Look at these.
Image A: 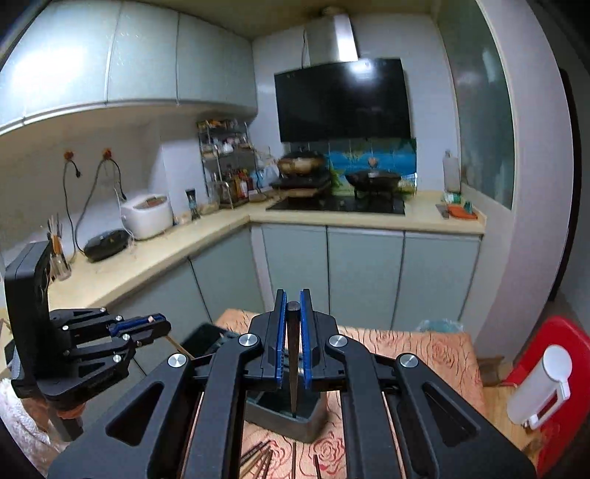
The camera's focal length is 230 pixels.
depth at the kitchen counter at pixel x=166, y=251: 81.7 centimeters.
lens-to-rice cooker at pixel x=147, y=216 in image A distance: 93.3 centimeters.
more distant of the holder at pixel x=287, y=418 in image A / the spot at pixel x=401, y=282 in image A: The spot at pixel x=401, y=282 in image A.
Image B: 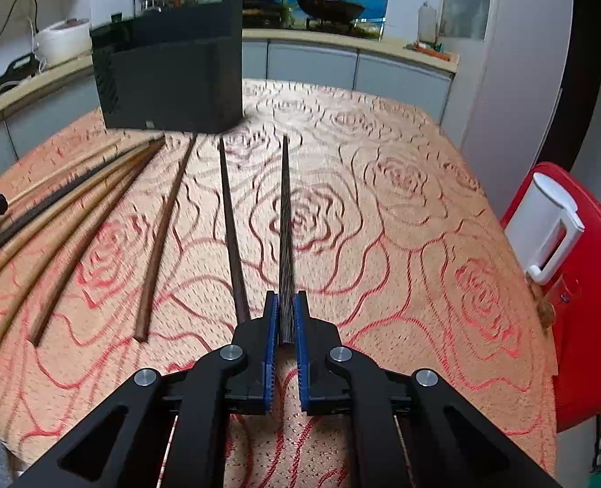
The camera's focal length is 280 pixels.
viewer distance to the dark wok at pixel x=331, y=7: 84.1 centimeters.
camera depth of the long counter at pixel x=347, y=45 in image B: 83.5 centimeters.
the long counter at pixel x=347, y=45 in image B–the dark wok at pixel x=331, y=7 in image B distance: 25.3 centimeters.
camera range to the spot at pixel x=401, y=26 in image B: 108.2 centimeters.
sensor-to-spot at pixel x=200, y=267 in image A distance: 93.1 centimeters.
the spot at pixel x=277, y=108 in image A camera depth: 133.8 centimeters.
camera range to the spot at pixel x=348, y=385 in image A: 5.6 centimeters.
